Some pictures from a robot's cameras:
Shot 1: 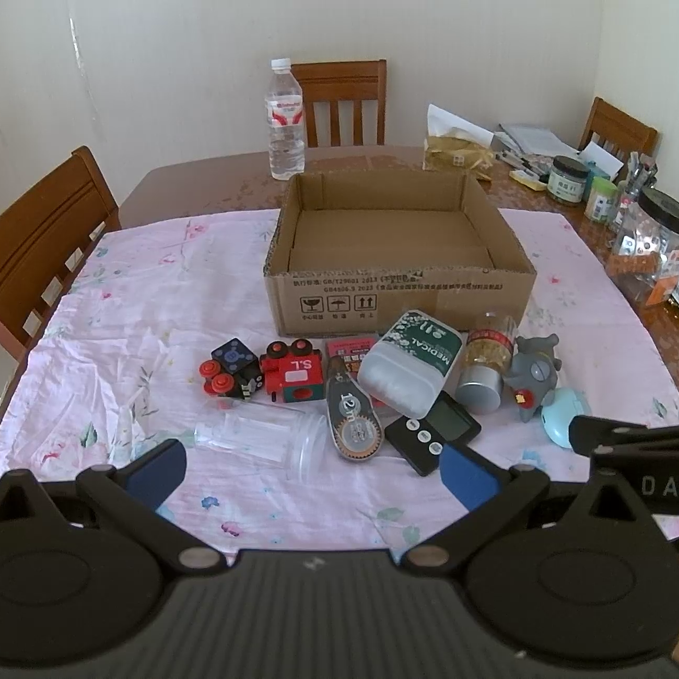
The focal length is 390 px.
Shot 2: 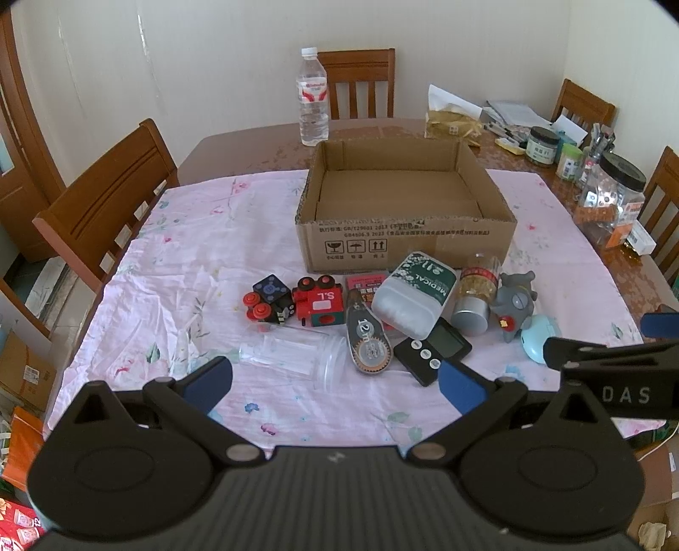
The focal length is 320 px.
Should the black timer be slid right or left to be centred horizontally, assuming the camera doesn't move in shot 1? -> left
